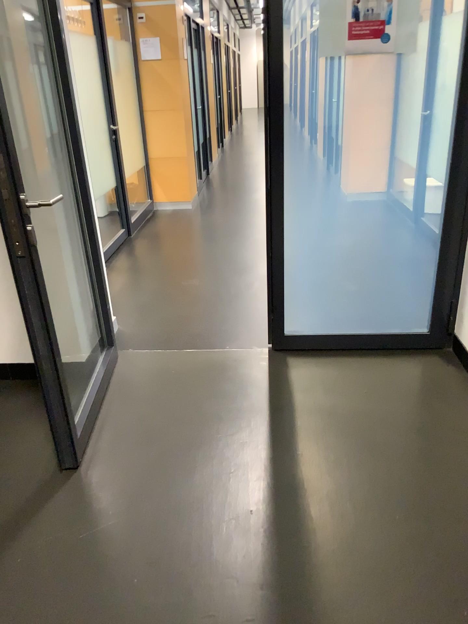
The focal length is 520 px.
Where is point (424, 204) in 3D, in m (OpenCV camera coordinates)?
(0.91, -0.48, 2.45)

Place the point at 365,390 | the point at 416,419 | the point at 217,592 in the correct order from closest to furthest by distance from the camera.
the point at 217,592, the point at 416,419, the point at 365,390

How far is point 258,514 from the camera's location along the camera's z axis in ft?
5.85

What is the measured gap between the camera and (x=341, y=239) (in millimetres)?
2559

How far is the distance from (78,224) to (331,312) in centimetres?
135

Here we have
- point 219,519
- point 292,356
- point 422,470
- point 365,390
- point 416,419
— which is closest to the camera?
point 219,519

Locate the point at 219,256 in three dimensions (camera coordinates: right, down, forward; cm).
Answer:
(-11, -42, 436)

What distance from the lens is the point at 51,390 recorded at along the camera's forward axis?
1.88 m

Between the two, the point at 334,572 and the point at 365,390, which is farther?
the point at 365,390

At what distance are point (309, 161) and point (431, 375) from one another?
121 cm

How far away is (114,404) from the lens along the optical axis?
2.42 meters

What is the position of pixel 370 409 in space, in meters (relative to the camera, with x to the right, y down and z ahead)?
(0.62, 0.47, 2.32)

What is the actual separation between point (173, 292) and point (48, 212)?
1.43m

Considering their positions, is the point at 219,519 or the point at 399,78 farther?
the point at 399,78

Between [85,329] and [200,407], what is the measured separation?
77 cm

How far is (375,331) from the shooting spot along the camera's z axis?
9.16 feet

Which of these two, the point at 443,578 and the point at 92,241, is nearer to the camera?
the point at 443,578

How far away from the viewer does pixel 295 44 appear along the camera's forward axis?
7.25ft

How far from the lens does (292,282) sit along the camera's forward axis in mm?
2639

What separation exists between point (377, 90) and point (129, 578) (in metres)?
2.13

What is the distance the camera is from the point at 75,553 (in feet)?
5.47

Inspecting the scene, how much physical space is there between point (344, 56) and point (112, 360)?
1.83 meters

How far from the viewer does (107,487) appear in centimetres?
192
